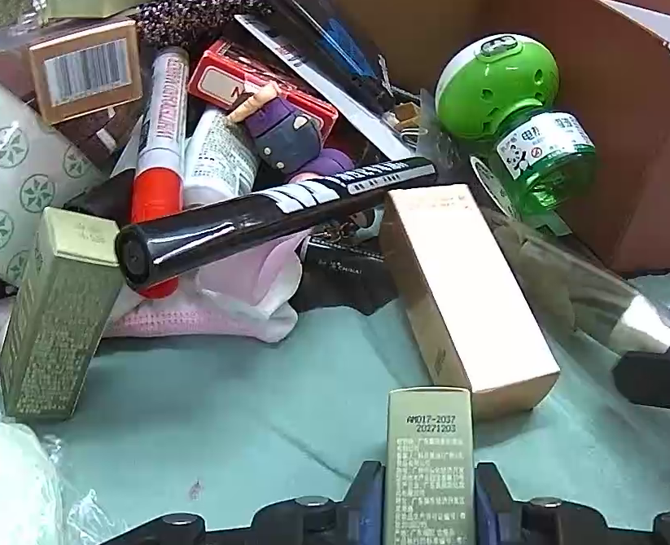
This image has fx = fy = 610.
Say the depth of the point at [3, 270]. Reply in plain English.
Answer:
15.6 centimeters, roughly.
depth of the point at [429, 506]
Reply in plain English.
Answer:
Around 12.1 centimeters.
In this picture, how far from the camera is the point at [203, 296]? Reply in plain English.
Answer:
Somewhere near 17.8 centimeters.
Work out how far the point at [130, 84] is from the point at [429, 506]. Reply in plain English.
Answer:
13.2 centimeters
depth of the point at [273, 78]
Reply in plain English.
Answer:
I'd say 22.0 centimeters.
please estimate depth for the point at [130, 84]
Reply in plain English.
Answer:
Close to 15.5 centimeters.
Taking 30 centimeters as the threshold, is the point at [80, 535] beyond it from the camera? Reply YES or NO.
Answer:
NO
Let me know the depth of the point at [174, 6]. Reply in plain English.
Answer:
Maybe 21.6 centimeters.
